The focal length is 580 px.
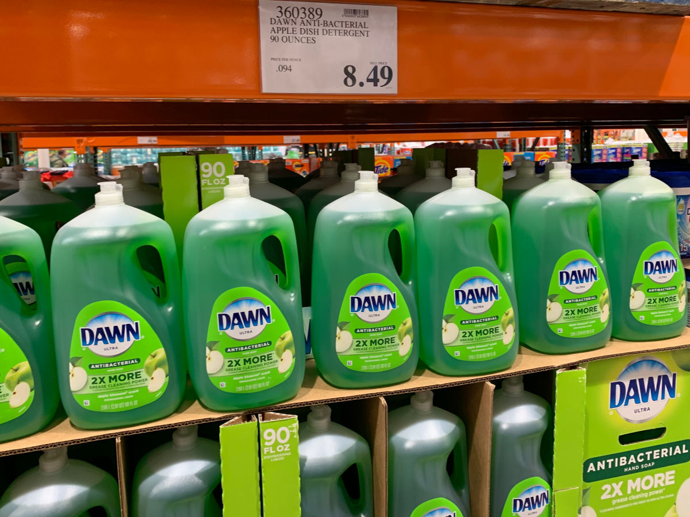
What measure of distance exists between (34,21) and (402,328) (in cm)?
78

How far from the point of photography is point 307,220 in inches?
57.6

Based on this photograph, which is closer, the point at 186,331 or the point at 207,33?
the point at 207,33

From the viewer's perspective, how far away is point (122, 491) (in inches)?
39.4

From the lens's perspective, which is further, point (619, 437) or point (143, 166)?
point (143, 166)

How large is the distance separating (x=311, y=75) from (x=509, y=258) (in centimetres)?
56

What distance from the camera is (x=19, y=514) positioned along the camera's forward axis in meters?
0.98

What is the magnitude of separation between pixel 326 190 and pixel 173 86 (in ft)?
1.79

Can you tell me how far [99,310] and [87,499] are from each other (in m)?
0.34

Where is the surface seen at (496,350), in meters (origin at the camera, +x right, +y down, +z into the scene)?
(0.31, 0.19, 1.18)

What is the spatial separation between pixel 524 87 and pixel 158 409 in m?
0.87

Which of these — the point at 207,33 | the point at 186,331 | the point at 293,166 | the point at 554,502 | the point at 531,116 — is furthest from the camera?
the point at 293,166

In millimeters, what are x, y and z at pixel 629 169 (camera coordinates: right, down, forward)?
(636, -200, 1305)

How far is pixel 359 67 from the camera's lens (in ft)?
3.15

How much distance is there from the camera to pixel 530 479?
4.09ft

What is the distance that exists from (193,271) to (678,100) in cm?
98

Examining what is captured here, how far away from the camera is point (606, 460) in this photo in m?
1.33

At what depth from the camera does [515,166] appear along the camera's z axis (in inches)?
69.2

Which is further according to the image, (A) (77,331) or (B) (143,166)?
(B) (143,166)

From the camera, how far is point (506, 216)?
118 centimetres

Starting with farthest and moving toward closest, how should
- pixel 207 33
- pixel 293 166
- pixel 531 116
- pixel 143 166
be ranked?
pixel 293 166 → pixel 531 116 → pixel 143 166 → pixel 207 33

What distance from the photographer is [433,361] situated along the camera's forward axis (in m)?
1.19

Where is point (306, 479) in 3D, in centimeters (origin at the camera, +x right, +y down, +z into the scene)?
(-7, 42, 111)
